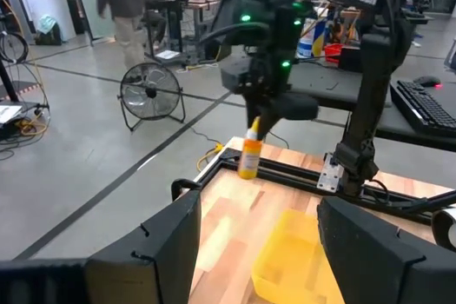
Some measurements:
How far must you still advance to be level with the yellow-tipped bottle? ~0.37 meters.
